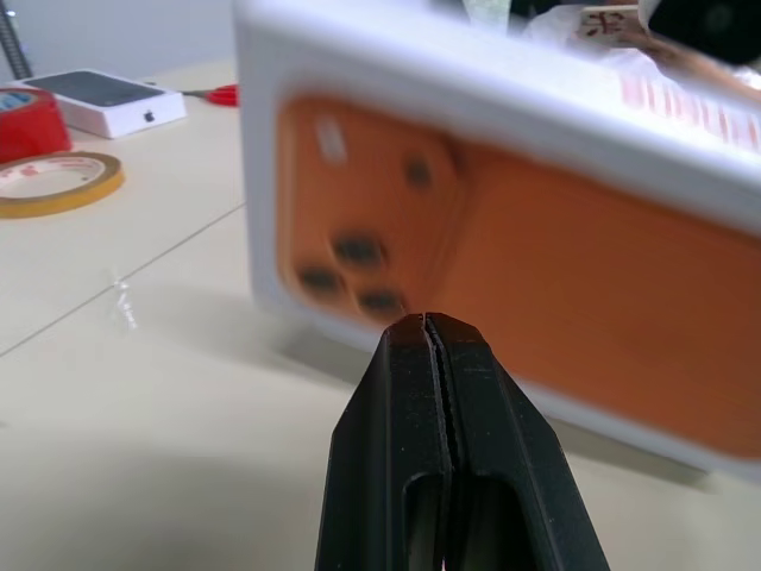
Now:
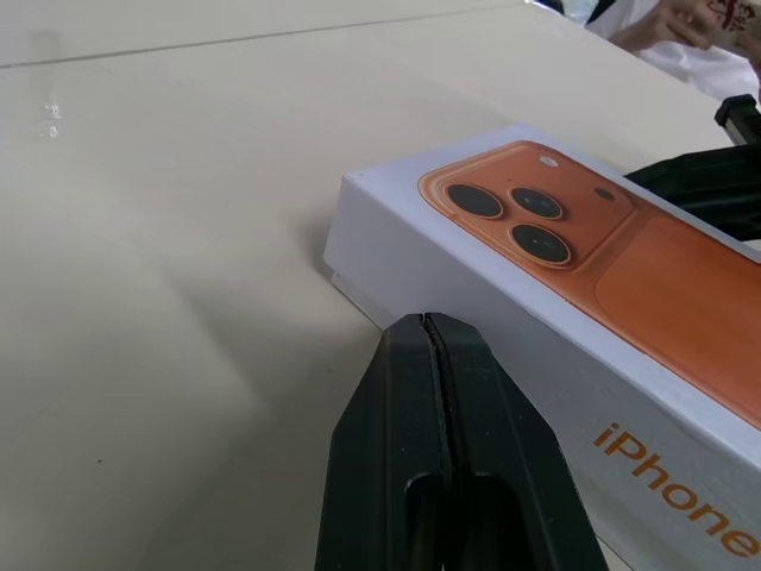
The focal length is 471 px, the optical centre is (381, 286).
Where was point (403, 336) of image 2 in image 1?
on the gripper
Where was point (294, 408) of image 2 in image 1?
[341, 363]
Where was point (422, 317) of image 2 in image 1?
on the gripper
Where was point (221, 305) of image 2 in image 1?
[296, 332]
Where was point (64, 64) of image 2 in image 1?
[178, 249]
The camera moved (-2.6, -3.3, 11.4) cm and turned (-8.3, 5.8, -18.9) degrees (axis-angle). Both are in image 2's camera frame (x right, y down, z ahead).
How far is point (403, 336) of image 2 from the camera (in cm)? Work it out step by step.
In image 1: it moves with the camera, so can't triangulate
Depth by eye ≈ 8.6 cm
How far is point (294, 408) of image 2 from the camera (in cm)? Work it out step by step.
In image 1: (341, 363)
Lens distortion: small
With the camera's turn undone = (341, 363) rotated by (8.3, -5.8, 18.9) degrees = (282, 271)
Shift in y = 271 - 408 = -137 px
Pixels from centre = 271 - 286 = -15 px
Depth = (focal length · move down - pixels from centre · move ahead) / shift = (471 · (-3.3) - (-15) · 11.4) / (-137) = (-1554.3 - (-171)) / (-137) = -1383.3 / (-137) = 10.1 cm
